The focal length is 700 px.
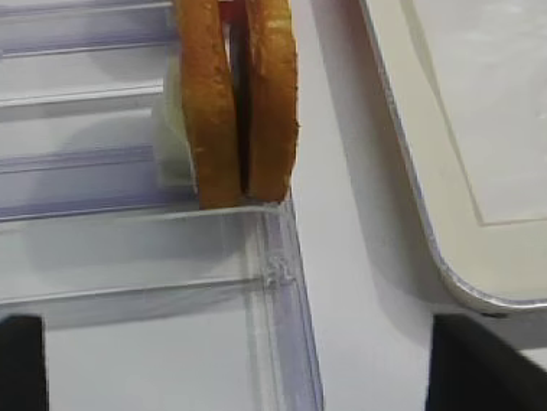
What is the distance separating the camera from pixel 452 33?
39.8cm

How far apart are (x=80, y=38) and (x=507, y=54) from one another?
0.778 ft

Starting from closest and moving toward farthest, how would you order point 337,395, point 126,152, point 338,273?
point 337,395, point 338,273, point 126,152

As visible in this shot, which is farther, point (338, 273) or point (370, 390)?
point (338, 273)

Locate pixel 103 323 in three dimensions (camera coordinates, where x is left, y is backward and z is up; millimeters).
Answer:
(74, -303, -51)

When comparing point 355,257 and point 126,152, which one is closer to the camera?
point 355,257

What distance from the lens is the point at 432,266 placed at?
32.1cm

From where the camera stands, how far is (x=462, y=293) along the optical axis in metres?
0.30

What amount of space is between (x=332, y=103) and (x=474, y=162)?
7.8cm

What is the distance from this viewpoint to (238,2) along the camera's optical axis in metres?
0.28

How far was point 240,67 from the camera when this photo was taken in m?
0.27

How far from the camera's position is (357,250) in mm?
325

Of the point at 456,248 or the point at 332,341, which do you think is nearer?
the point at 332,341

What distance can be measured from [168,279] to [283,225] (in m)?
0.06

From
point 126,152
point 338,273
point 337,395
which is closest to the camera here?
point 337,395

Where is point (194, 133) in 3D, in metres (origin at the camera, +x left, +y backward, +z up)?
(0.030, -0.262, 0.027)

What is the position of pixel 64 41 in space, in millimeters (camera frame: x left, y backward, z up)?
(120, -399, 94)

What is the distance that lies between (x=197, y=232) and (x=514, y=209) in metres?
0.15

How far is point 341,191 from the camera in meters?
0.34

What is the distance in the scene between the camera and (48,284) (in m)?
0.31

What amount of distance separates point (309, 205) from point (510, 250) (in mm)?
92

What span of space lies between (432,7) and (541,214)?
14.3cm

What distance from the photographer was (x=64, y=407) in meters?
0.28
